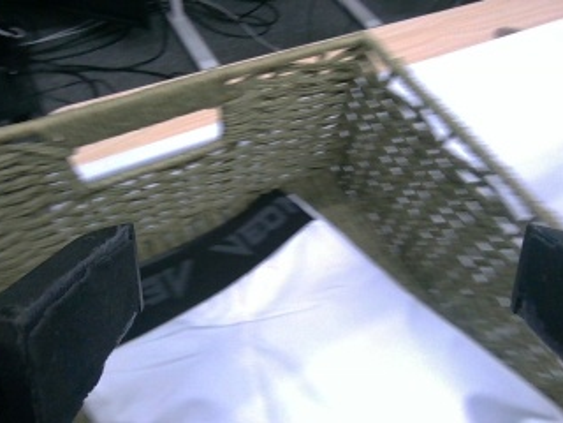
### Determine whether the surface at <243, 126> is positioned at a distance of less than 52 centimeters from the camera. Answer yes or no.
Yes.

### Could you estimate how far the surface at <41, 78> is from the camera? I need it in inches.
53 inches.

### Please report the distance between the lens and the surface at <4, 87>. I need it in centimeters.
112 centimeters.

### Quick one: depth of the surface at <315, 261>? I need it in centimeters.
25 centimeters.

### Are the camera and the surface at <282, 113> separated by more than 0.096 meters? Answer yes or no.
Yes.

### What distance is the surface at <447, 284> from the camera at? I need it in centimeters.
23 centimeters.

